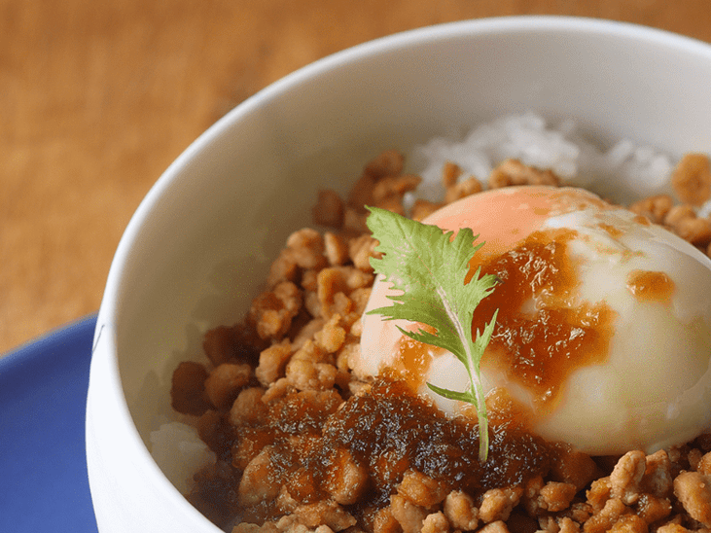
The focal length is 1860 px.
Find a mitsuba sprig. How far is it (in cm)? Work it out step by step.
Position in the image: (437, 297)
Endpoints: (395, 213), (486, 457)
Span in pixels = √((486 − 395)² + (457 − 213)²) = 260 px
Physical span ≈ 3.4 cm
Distance = focal length × physical span / span in pixels = 1860 × 3.4 / 260 = 24.3 cm
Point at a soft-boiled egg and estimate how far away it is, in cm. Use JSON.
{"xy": [585, 324], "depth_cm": 24.6}
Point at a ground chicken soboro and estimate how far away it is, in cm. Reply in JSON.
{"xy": [528, 494], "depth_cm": 23.9}
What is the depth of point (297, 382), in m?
0.26
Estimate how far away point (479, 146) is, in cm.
29.6
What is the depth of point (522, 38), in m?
0.28
